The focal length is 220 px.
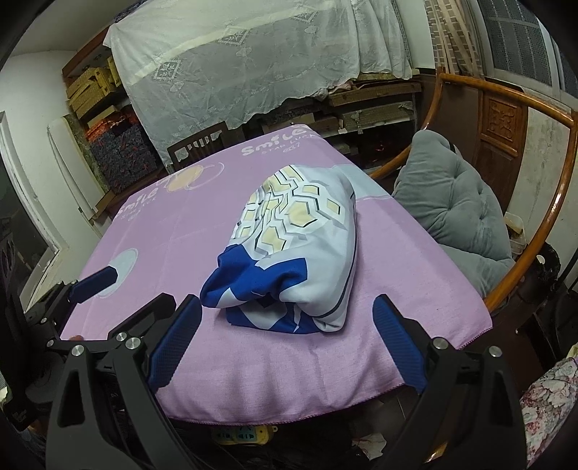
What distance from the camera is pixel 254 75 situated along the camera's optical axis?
1010 mm

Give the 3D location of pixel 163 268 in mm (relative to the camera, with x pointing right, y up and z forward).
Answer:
(-218, -56, 346)

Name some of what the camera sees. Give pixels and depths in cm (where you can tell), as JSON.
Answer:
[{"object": "yellow power strip", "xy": [242, 434]}, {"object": "grey cushion", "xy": [455, 210], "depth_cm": 36.8}]

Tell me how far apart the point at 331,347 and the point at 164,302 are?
14.8 cm

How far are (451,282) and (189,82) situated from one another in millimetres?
1390

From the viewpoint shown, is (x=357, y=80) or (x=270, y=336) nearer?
(x=270, y=336)

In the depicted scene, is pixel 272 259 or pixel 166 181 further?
pixel 166 181

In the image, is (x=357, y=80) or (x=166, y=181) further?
(x=357, y=80)

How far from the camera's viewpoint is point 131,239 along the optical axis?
1.588 feet

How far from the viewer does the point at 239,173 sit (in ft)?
1.885

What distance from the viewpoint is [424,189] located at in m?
0.414

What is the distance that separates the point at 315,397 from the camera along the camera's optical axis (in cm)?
15.5

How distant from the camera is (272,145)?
678mm

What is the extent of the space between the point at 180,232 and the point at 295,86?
112.8 cm

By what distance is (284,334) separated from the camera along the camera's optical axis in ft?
0.687

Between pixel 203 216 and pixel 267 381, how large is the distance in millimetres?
357

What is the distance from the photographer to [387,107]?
3.821ft

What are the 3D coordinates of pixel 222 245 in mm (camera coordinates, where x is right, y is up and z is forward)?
(-102, -14, 343)
